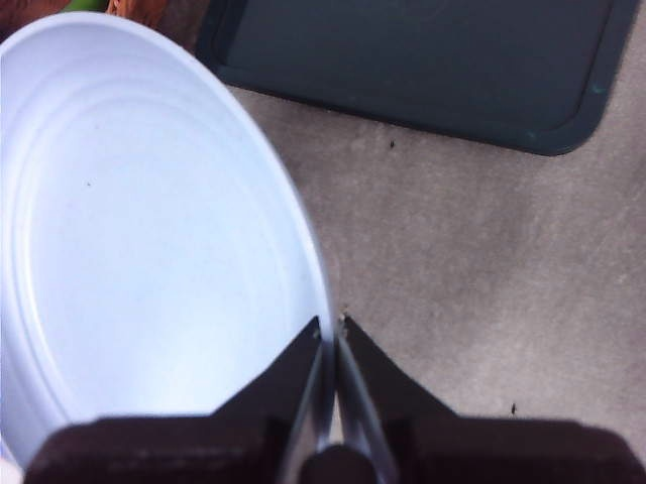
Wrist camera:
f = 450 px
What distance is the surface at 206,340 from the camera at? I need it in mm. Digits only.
171
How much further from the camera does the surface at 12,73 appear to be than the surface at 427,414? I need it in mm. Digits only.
82
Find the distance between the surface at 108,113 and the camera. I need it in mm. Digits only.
166
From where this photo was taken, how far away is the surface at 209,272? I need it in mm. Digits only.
167
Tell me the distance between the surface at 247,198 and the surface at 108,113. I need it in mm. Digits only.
63
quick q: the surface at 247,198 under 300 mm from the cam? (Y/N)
Y.
